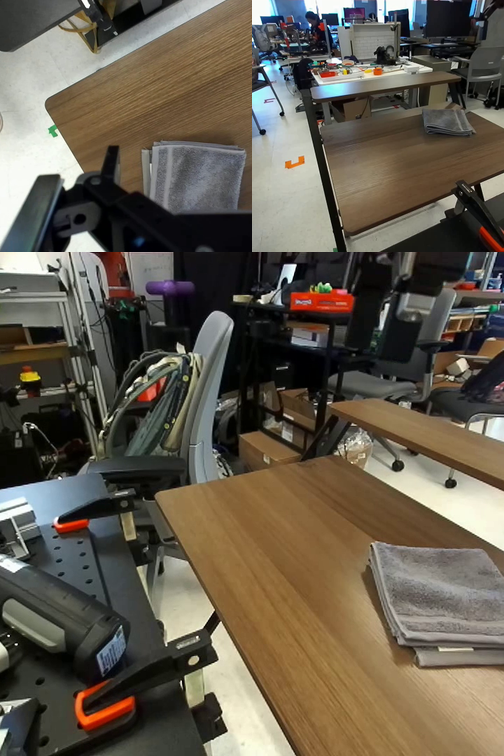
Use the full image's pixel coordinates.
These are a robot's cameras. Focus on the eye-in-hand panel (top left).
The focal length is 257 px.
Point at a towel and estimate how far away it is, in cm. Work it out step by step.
Position in the image: (202, 175)
Opposite edges: (150, 175), (241, 181)
Apparent span = √((241 − 150)² + (181 − 175)²) = 91 px
Actual span ≈ 17.0 cm
Distance = focal length × actual span ÷ apparent span = 257 × 17.0 ÷ 91 = 48.0 cm
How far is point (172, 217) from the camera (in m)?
0.085
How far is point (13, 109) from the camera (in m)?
1.217
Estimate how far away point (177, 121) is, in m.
0.480
